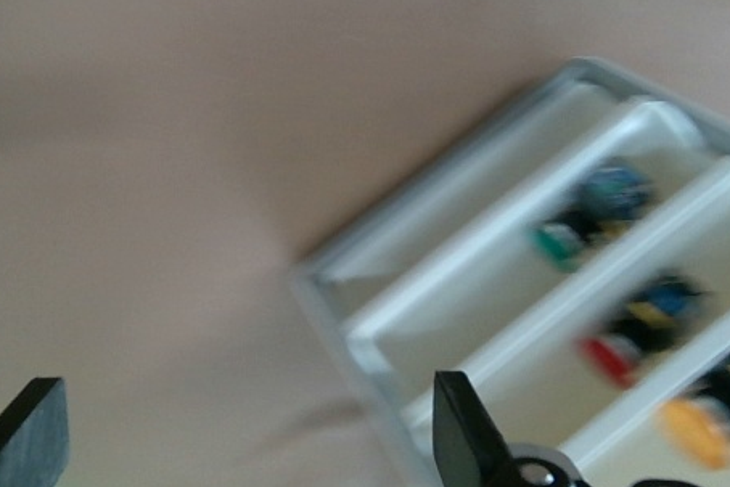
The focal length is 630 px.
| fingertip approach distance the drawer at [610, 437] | 6 in |
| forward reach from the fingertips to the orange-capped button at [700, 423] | 7 in |
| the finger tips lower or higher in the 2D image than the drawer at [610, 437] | higher |
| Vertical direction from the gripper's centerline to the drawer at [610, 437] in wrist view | down |
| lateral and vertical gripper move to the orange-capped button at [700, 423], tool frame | right by 10 in and down by 4 in |
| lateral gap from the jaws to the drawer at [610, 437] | right by 7 in |
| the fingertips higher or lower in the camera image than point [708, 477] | higher |
